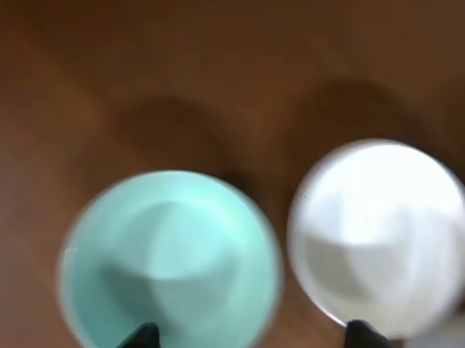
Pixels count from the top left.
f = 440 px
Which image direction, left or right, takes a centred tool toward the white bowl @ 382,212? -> Right
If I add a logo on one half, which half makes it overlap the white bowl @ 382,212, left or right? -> Right
